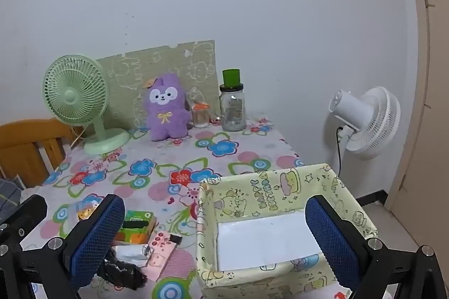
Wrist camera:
Turn this photo 90° to the right: does the white floor fan at column 371, row 117 end up below or above the green desk fan at column 74, row 83?
below
Is the horizontal gap from the white floor fan at column 371, row 117 to the right edge bigger than half the image width?
no
Suppose the picture is reflected across a vertical line. Would the green desk fan at column 74, row 83 then sit to the left or right of the purple plush toy?
right
